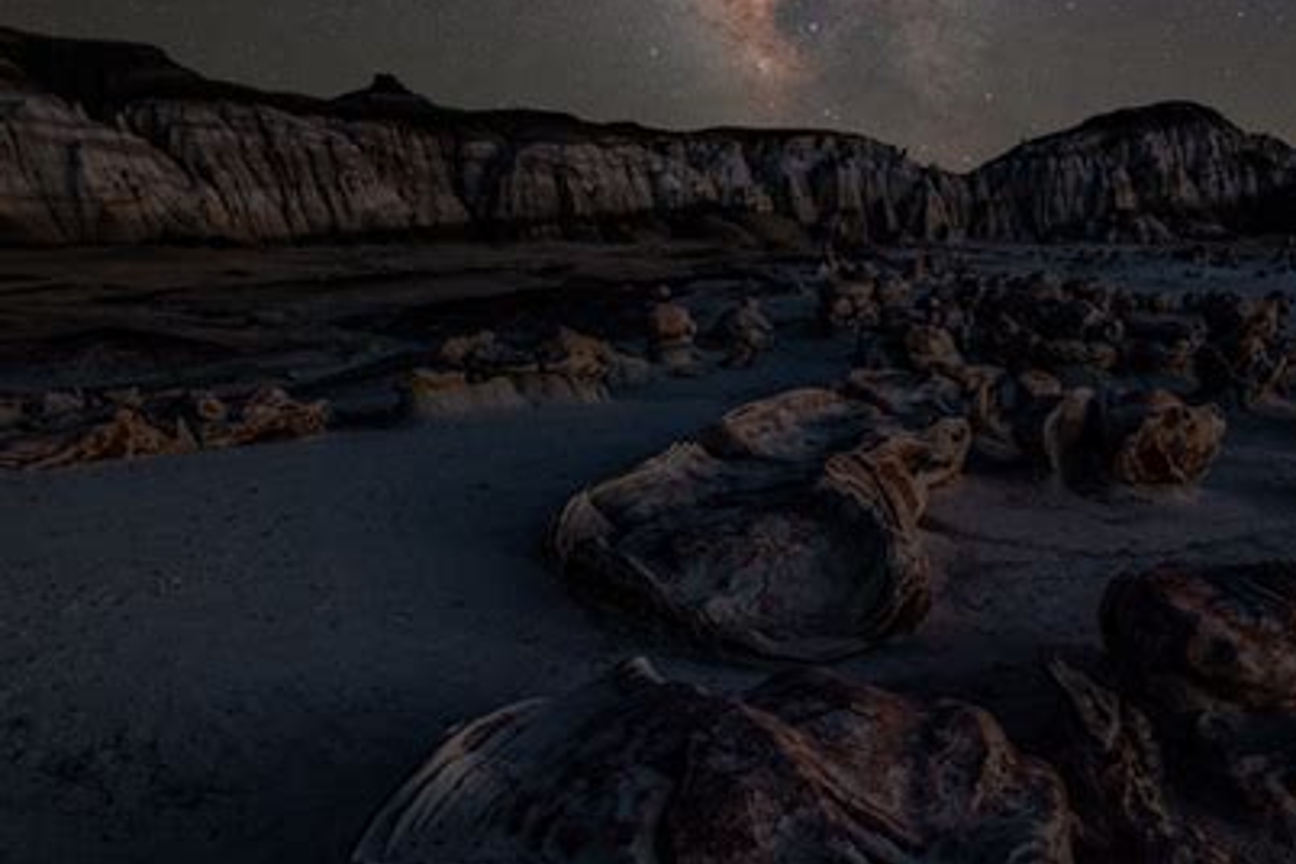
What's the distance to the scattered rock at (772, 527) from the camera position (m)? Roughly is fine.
2.80
